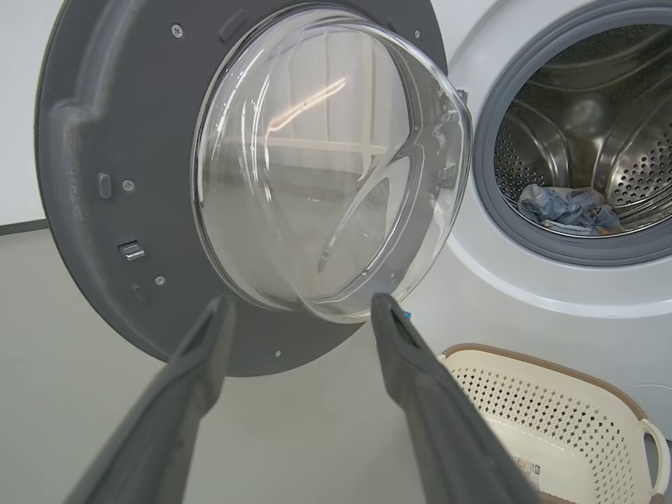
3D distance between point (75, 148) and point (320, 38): 18.1 centimetres
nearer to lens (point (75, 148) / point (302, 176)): point (75, 148)
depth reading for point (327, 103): 26.5 centimetres
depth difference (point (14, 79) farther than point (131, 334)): 66.6 centimetres
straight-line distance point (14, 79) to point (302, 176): 120.5 centimetres
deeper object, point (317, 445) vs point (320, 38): point (317, 445)
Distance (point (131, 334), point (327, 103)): 22.3 centimetres
